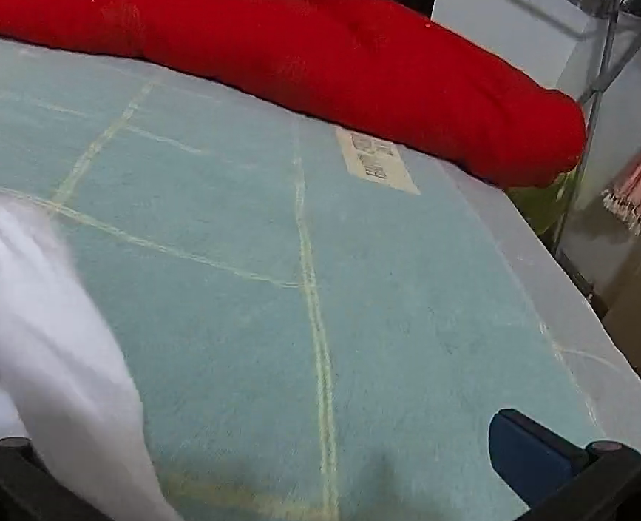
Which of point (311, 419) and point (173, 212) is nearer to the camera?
point (311, 419)

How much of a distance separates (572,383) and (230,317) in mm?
223

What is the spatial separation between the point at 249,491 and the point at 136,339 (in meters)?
0.079

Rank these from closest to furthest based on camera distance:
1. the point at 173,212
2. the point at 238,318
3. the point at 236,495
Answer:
1. the point at 236,495
2. the point at 238,318
3. the point at 173,212

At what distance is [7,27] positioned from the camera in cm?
48.0

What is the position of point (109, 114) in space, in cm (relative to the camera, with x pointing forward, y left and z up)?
(39.9, 16.5, 11.6)

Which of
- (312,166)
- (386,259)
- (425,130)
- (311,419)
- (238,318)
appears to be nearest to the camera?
(311,419)

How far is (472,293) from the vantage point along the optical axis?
371 millimetres

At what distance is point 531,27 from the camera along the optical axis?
217.3cm

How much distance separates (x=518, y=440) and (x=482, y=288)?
0.288 metres

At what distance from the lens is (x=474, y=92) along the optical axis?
2.058 ft

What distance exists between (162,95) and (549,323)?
0.383m

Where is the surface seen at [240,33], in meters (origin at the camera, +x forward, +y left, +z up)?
(0.553, 0.085, 0.244)

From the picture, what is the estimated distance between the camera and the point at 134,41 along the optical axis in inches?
20.82

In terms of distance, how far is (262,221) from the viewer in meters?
0.342

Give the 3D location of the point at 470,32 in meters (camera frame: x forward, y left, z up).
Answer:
(2.150, -0.639, 0.979)

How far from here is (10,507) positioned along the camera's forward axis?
7.0cm

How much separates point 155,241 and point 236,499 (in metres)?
0.152

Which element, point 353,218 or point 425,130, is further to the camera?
point 425,130

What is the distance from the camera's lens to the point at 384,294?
0.322m

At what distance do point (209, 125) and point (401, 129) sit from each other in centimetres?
25.0

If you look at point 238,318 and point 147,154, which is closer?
point 238,318

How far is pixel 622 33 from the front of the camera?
1.908 m
